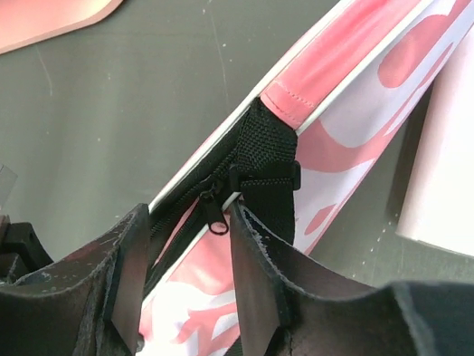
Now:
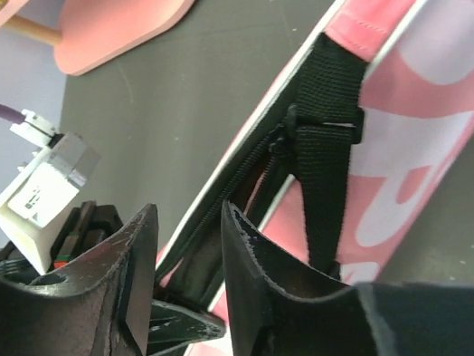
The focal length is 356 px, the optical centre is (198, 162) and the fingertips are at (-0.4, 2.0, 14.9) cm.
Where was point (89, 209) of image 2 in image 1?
[1, 227]
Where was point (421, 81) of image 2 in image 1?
[335, 144]
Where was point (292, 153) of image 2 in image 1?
[218, 203]
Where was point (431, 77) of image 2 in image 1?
[342, 141]
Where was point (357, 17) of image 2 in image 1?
[289, 90]
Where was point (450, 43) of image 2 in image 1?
[361, 116]
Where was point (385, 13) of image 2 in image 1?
[313, 90]
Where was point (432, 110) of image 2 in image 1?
[340, 166]
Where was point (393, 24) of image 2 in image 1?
[319, 100]
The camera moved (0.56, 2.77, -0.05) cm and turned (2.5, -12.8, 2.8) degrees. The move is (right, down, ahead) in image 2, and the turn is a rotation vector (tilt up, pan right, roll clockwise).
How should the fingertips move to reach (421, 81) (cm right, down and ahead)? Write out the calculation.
Same point in image 1: (335, 144)
Lens distortion: small
Corrected for the turn = (335, 144) rotated by (-2.5, 12.8, -2.8) degrees = (436, 149)
Parallax in y = 149 - 81 = 68 px
Pixels from centre = 149 - 162 = -13 px
Depth = (focal length * move down - pixels from centre * move ahead) / parallax = (356 * 2.77 - (-13) * (-0.05)) / 68 = (986.12 - 0.65) / 68 = 985.47 / 68 = 14.5 cm
Right of the camera ≈ 9.2 cm
Down from the camera ≈ -3.4 cm
From the fingertips = (right, down, depth) - fingertips = (9.2, -3.4, 14.5) - (-0.4, 2.0, 14.9) = (9.6, -5.4, -0.4) cm
If I closed now, would that point be between the fingertips? no
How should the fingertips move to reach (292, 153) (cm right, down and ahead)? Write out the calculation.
Same point in image 1: (218, 203)
Lens distortion: small
Corrected for the turn = (218, 203) rotated by (-2.5, 12.8, -2.8) degrees = (303, 218)
Parallax in y = 218 - 153 = 65 px
Pixels from centre = 218 - 162 = 56 px
Depth = (focal length * move down - pixels from centre * move ahead) / parallax = (356 * 2.77 - 56 * (-0.05)) / 65 = (986.12 - (-2.8)) / 65 = 988.92 / 65 = 15.2 cm
Right of the camera = (x - centre x) * depth / focal length = (292 - 198) * 15.2 / 356 = 4.0 cm
Down from the camera = (y - centre y) * depth / focal length = (153 - 162) * 15.2 / 356 = -0.4 cm
From the fingertips = (right, down, depth) - fingertips = (4.0, -0.4, 15.2) - (-0.4, 2.0, 14.9) = (4.4, -2.4, 0.3) cm
If I closed now, would that point be between the fingertips? no
